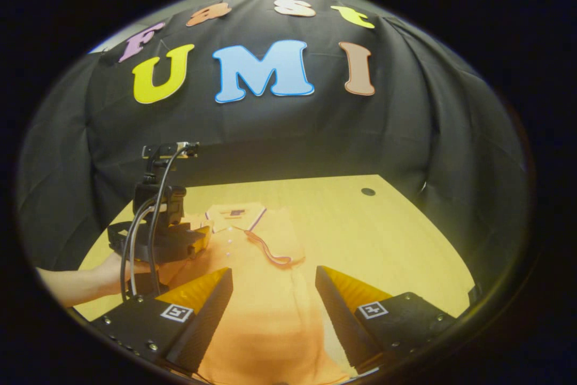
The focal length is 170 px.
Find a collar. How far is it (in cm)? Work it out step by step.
Location: (240, 215)
Edge pixels: (208, 219), (262, 215)
Size in the image = sqrt((262 - 208)**2 + (219 - 215)**2) = 54 px
True size ~ 14.9 cm
Depth = focal length * true size / size in the image = 170 * 14.9 / 54 = 46.9 cm
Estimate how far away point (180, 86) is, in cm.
43.8
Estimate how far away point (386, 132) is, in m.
0.549
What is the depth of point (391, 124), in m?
0.525
